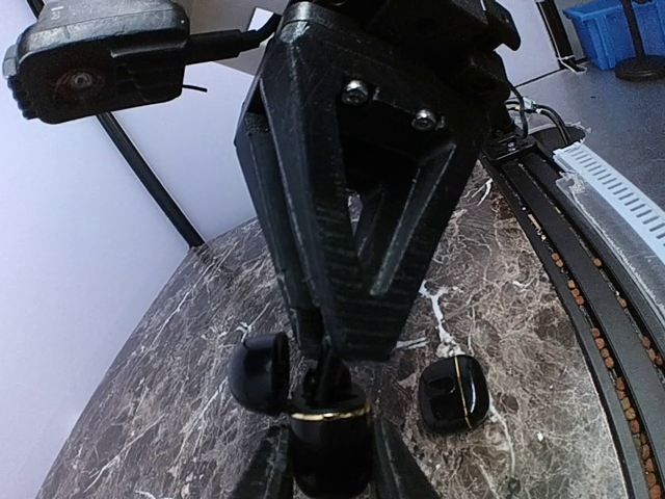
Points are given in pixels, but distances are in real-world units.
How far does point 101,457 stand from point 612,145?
0.74 m

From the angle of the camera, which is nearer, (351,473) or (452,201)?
(351,473)

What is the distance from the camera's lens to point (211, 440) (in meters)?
0.30

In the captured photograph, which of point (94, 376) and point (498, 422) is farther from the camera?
point (94, 376)

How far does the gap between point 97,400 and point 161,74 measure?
0.62 m

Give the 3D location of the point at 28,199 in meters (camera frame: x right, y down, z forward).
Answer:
(-0.599, -0.106, 0.544)

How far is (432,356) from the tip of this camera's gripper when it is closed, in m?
0.18

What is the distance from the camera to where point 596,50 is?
1.448 ft

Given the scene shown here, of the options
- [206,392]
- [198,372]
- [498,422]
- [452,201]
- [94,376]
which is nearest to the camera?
[452,201]

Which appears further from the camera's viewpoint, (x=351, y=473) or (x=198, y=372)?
(x=198, y=372)

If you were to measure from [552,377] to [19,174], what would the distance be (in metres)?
0.88

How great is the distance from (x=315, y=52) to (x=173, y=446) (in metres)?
0.38

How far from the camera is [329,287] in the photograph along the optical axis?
3.07 inches

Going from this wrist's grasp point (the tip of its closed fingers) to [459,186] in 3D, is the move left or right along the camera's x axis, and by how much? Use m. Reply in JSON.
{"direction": "right", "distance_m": 0.036}

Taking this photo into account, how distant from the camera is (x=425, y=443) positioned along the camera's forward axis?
199mm

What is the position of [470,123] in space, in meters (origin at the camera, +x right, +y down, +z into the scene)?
(0.044, -0.038, 0.096)

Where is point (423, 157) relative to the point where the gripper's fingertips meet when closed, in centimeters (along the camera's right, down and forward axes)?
(2.7, -8.2, 1.0)

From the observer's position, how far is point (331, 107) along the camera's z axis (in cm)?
7.8

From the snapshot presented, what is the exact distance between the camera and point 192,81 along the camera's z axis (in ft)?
2.34

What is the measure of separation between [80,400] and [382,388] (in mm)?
585

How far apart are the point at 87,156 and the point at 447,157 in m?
0.89

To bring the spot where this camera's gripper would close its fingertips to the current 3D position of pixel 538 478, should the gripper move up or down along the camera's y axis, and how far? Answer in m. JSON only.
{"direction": "down", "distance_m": 0.068}

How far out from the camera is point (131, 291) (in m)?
0.72

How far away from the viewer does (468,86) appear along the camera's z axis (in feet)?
0.30

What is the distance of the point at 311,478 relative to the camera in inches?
2.90

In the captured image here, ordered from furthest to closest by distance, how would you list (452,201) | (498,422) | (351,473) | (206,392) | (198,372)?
(198,372) → (206,392) → (498,422) → (452,201) → (351,473)

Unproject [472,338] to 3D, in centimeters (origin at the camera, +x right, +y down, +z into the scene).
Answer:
(11.0, 6.5, 24.5)
